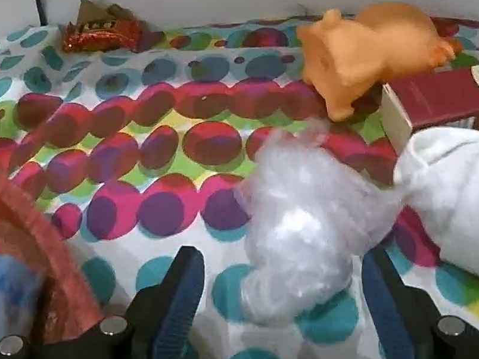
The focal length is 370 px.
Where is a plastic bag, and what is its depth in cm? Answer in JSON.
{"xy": [316, 214], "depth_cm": 11.2}
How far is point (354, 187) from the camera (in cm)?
11.4
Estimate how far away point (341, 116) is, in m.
0.179
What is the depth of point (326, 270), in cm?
11.1
